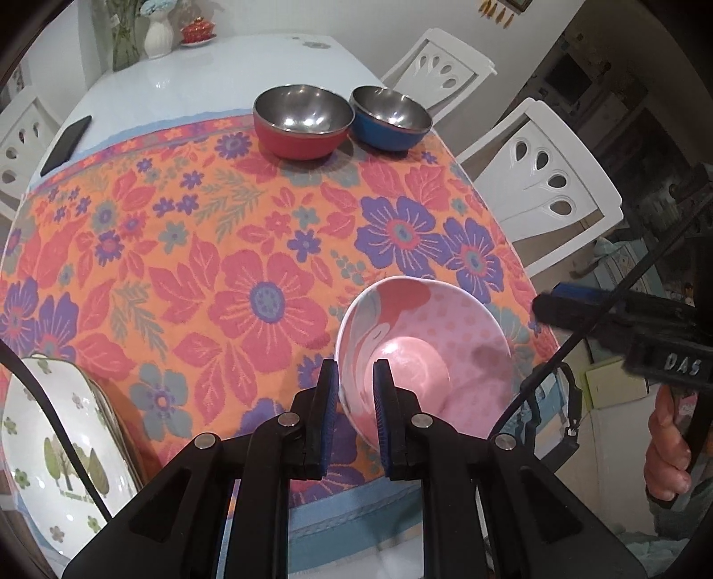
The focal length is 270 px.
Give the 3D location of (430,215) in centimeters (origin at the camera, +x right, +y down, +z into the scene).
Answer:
(9.4, -10.1, 31.8)

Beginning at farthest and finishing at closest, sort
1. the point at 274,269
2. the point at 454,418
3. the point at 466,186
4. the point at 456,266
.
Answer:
the point at 466,186
the point at 456,266
the point at 274,269
the point at 454,418

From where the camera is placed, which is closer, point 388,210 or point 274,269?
point 274,269

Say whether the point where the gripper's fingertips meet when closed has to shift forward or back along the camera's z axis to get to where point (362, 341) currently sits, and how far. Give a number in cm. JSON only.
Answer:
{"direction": "forward", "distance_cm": 6.8}

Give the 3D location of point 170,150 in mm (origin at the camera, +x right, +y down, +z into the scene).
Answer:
(-239, -191, 259)

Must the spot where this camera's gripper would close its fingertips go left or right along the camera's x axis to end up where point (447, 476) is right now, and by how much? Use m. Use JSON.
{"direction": "right", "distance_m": 0.024}

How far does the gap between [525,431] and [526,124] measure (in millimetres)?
654

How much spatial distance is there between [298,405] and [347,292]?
0.17m

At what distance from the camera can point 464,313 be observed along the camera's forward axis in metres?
0.21

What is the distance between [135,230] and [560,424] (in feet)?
1.85

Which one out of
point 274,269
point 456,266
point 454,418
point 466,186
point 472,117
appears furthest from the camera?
point 472,117

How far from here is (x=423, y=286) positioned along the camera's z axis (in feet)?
0.66

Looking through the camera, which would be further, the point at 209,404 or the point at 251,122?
the point at 251,122

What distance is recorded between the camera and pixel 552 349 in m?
0.29

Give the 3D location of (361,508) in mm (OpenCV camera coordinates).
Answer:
(6, 175, 178)

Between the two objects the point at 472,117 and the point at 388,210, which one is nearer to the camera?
the point at 388,210

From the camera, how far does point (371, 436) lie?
0.14m

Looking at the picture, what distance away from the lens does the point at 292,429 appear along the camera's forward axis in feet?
0.25

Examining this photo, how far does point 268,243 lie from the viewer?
0.25 meters

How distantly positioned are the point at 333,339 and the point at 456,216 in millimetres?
229

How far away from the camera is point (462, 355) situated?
0.23 metres

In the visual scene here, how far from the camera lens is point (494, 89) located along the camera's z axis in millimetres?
993

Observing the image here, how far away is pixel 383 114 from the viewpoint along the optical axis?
1.120 ft

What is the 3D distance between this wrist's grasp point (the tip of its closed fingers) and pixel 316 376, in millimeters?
93

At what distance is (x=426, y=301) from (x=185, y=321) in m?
0.20

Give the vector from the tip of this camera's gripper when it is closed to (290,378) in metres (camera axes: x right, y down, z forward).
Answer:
(-0.050, 0.029, 0.077)

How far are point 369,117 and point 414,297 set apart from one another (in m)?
0.23
